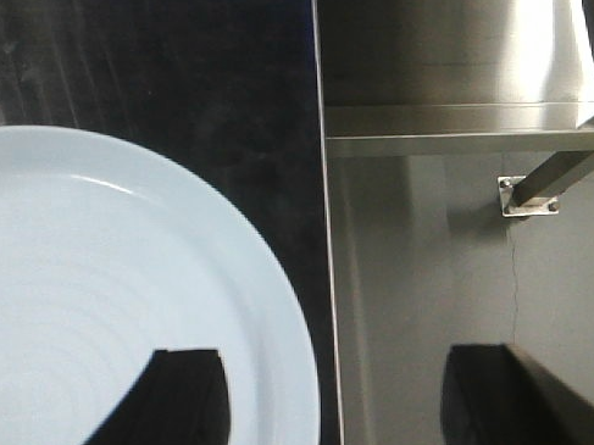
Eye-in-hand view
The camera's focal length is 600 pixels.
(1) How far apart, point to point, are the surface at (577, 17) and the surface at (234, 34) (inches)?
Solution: Somewhere around 27.9 inches.
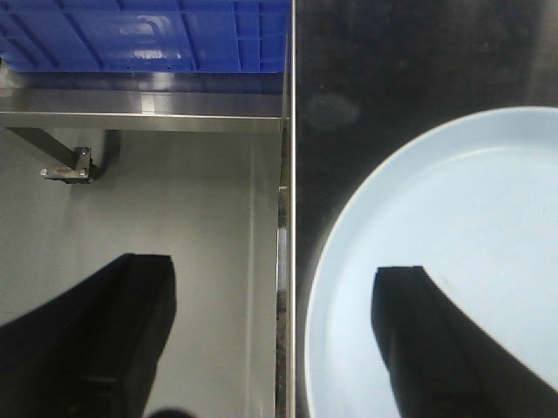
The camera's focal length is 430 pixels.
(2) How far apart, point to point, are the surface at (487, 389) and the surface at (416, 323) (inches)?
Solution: Somewhere around 0.9 inches.
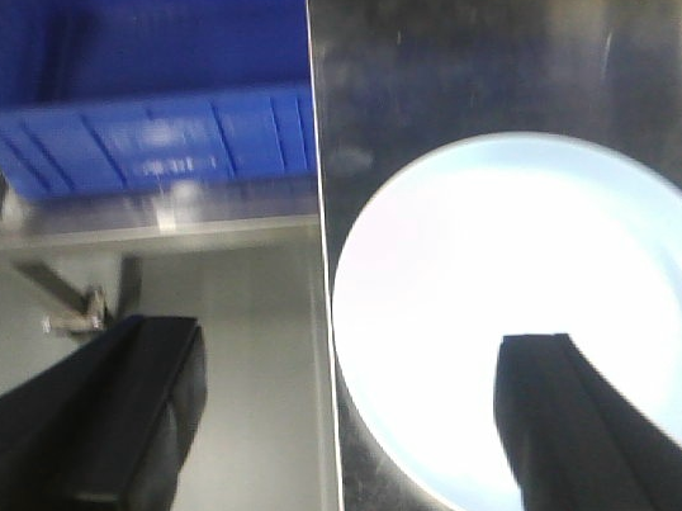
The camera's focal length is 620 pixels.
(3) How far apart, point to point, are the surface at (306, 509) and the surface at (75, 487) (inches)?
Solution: Somewhere around 43.3 inches.
